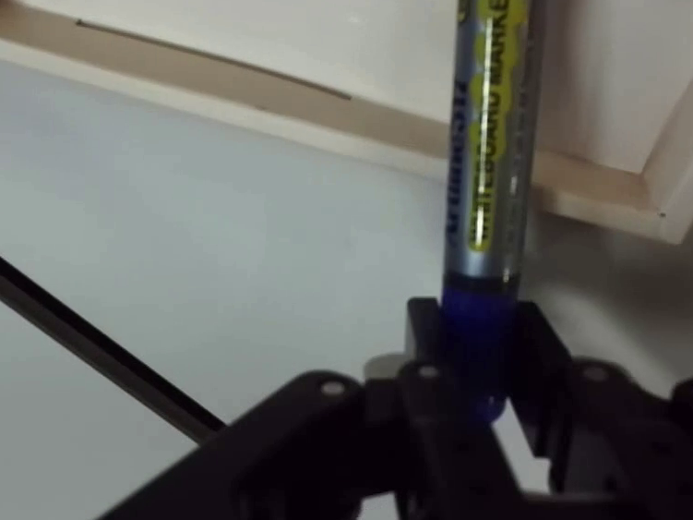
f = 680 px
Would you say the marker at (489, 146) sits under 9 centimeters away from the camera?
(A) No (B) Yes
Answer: A
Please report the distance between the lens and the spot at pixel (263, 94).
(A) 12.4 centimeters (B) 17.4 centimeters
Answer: B
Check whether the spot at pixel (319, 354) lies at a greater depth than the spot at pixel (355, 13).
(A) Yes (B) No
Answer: A
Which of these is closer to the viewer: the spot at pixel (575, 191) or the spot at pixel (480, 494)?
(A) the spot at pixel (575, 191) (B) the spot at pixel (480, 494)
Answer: B
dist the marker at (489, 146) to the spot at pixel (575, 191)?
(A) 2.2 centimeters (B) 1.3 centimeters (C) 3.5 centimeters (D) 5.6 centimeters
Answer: C
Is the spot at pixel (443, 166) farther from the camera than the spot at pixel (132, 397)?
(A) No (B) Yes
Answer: A
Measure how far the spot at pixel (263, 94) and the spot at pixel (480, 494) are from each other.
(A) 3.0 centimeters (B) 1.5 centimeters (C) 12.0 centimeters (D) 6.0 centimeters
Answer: C
